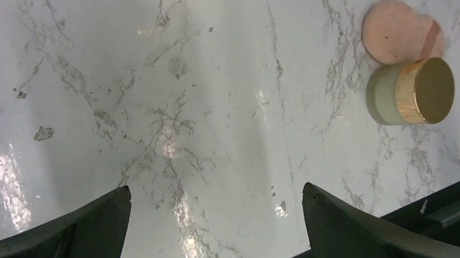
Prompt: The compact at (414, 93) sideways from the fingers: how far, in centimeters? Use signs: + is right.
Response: +15.9

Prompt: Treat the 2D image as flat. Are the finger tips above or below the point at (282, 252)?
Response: above

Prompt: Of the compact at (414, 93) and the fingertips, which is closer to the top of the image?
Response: the compact at (414, 93)

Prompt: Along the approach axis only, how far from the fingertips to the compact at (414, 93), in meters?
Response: 0.111

